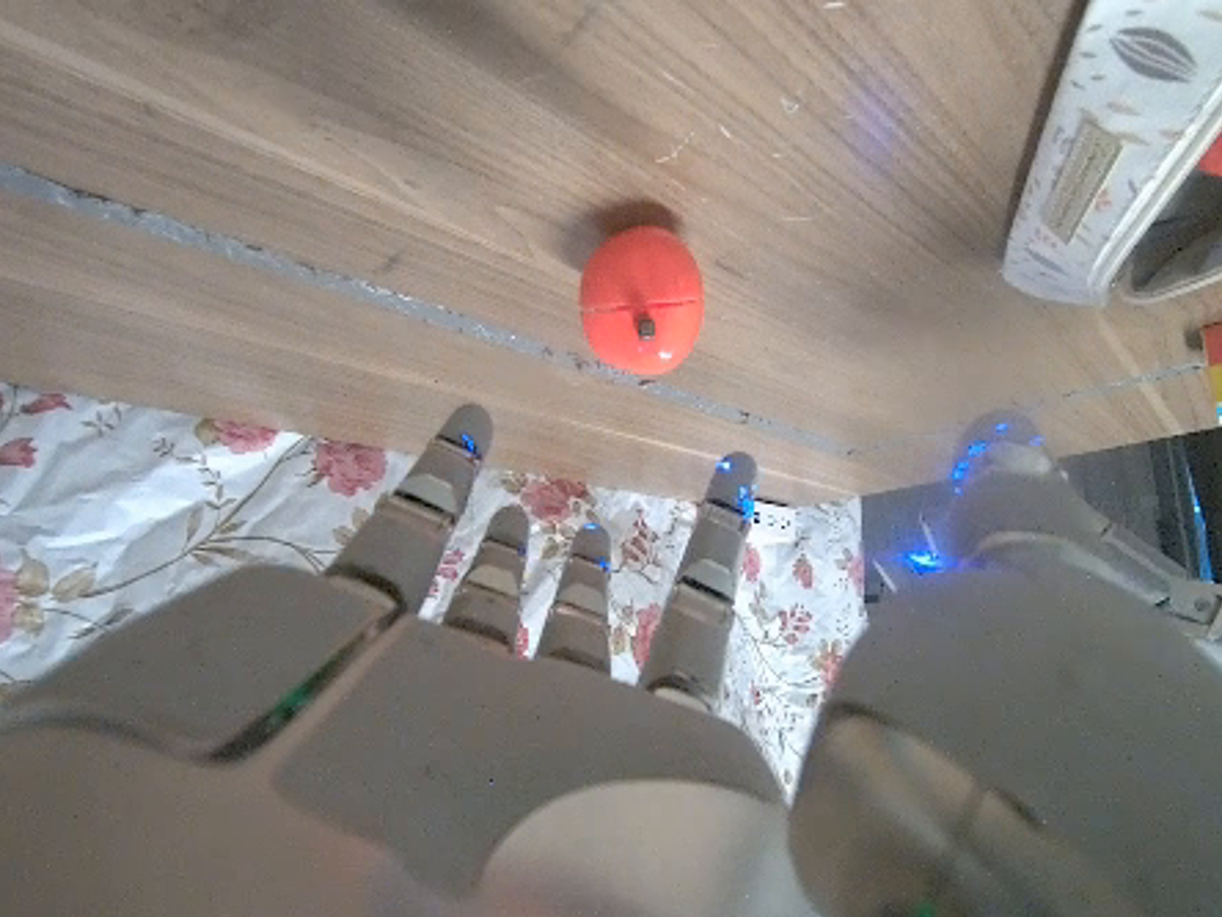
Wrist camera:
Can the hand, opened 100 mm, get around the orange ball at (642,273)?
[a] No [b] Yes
b
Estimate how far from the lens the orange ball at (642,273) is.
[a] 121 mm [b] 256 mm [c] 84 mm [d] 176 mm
b
